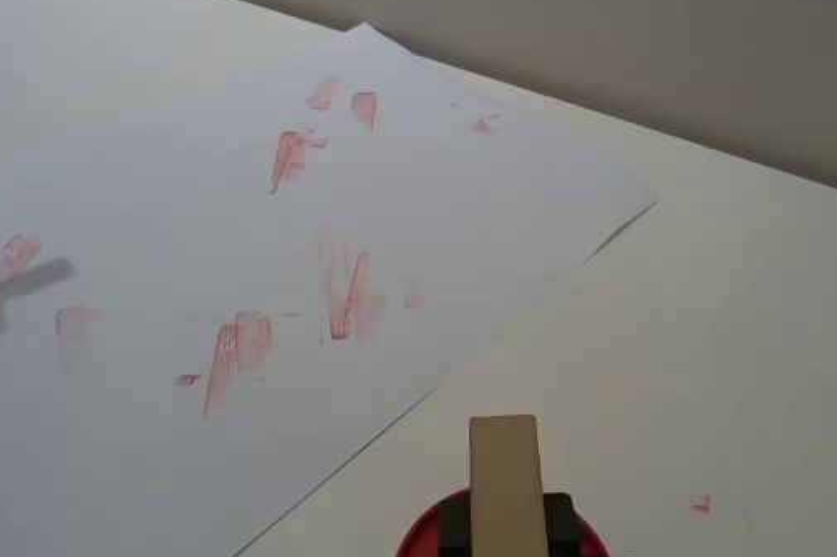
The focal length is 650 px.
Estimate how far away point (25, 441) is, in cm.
20.2
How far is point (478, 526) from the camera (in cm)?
15.5
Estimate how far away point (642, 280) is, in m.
0.286
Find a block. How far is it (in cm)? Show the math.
Position in the image: (506, 499)
Edges: (471, 519), (544, 516)
Size in the image = sqrt((544 - 471)^2 + (519 - 516)^2) = 73 px
Real size: about 1.7 cm
Depth = focal length * real size / size in the image = 650 * 1.7 / 73 = 15.1 cm
